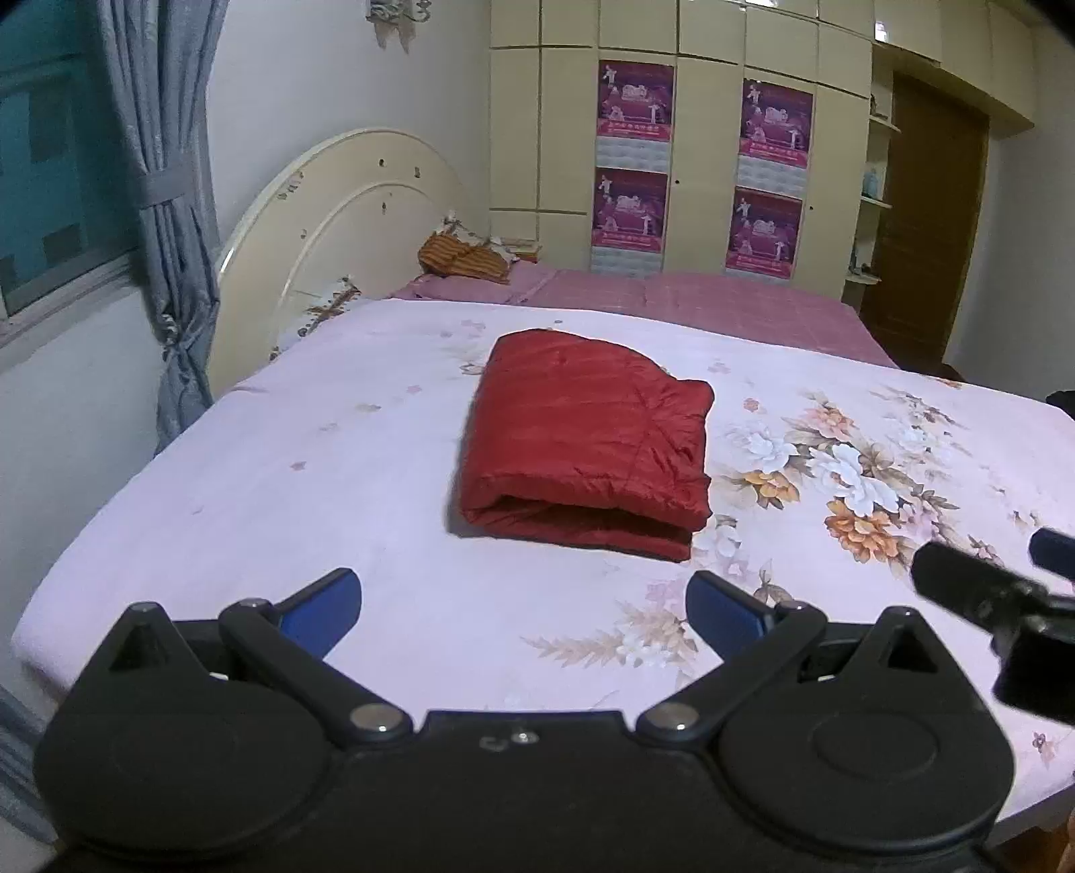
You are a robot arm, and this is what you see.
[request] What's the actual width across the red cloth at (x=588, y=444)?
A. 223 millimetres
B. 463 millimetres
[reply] A.
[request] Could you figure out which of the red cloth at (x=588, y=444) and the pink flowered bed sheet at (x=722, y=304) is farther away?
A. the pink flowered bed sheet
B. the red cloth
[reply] A.
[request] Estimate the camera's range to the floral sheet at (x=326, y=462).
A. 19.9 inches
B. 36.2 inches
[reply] A.
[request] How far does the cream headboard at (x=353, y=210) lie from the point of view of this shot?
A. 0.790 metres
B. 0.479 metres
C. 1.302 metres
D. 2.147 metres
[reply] C.
